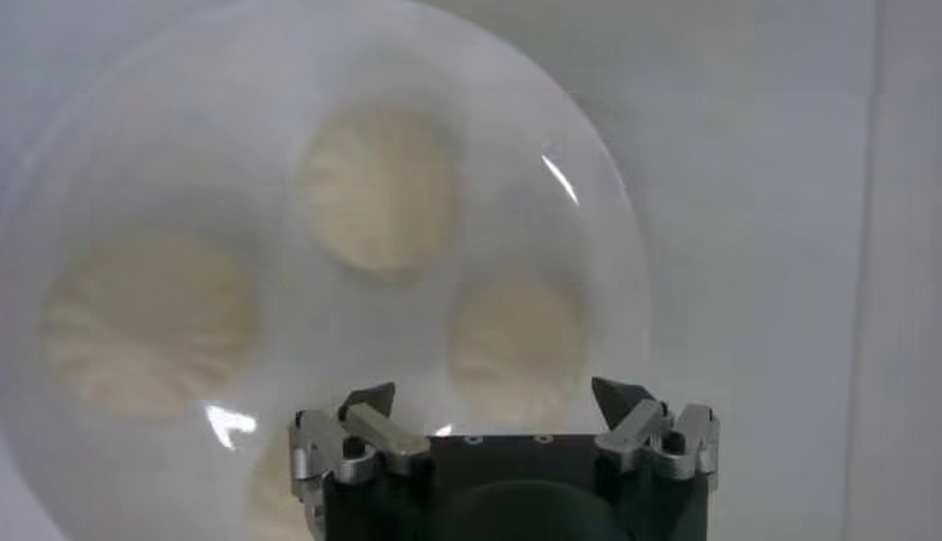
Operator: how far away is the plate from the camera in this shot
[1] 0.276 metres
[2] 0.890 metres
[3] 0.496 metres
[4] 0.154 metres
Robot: 1
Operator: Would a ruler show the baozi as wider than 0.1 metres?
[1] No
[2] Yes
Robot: 1
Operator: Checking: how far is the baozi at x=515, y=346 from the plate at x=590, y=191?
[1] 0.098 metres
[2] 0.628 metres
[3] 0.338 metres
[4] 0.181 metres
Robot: 1
